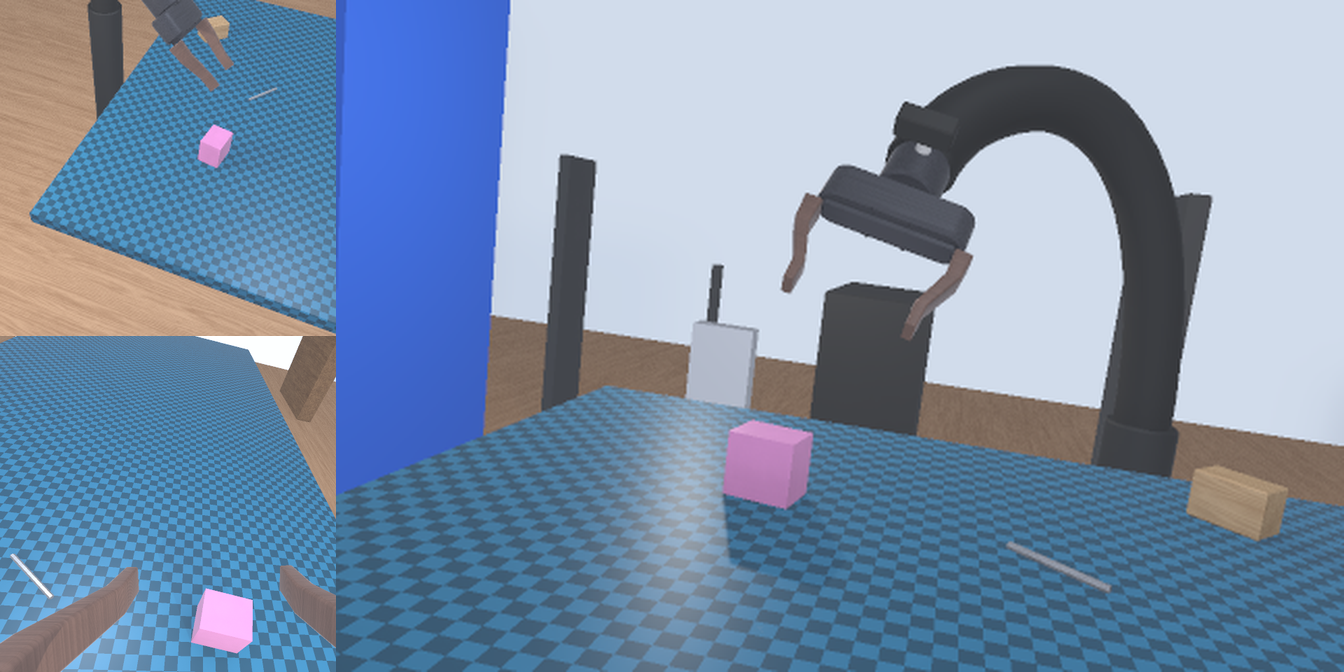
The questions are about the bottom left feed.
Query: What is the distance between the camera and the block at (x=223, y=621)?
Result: About 9.2 in.
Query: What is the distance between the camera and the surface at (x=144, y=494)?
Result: About 16.5 in.
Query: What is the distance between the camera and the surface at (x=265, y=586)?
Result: About 12.5 in.
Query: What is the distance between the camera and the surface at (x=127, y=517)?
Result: About 15.0 in.
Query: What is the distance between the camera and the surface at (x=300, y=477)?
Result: About 19.8 in.
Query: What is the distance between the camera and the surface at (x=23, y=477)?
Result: About 16.5 in.
